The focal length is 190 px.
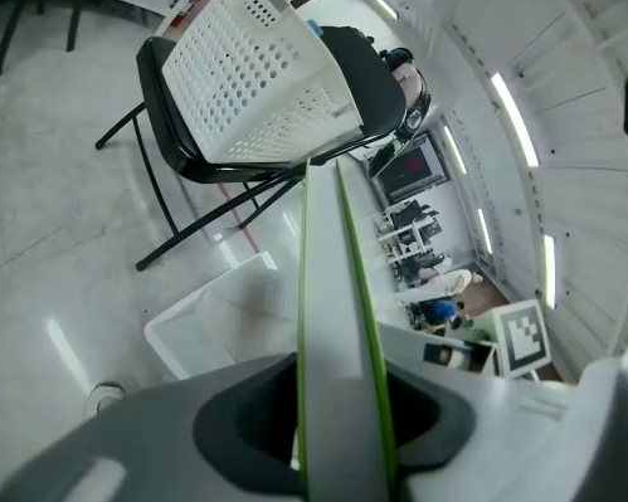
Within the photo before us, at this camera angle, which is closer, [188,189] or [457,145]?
[188,189]

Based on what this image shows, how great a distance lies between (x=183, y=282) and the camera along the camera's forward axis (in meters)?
0.519

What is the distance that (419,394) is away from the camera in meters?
0.056

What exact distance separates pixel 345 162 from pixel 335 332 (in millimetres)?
4079

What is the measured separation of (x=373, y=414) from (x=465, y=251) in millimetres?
7128

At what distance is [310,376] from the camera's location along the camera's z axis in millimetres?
72

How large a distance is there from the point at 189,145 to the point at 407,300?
11.961 feet

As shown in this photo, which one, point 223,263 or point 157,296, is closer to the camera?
point 157,296

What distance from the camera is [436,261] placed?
10.625 ft

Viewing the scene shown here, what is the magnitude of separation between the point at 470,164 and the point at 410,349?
5.509 metres

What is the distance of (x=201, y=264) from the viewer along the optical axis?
0.598 metres

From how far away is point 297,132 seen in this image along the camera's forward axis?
31.9 cm

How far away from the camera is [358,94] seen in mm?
443

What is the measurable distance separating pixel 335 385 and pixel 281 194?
589 mm

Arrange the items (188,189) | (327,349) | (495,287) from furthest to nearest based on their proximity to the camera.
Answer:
(495,287) → (188,189) → (327,349)

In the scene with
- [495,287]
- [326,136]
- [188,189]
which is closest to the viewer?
[326,136]

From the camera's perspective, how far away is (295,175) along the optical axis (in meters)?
0.463

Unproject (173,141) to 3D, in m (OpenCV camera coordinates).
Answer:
(-0.210, -0.163, 0.228)

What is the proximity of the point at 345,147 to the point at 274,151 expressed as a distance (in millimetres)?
200

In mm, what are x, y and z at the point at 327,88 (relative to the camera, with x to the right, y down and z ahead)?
(14, -207, 200)

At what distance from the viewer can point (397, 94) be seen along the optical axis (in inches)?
17.53

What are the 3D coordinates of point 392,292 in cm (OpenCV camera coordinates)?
(130.1, 69.4, 296.3)
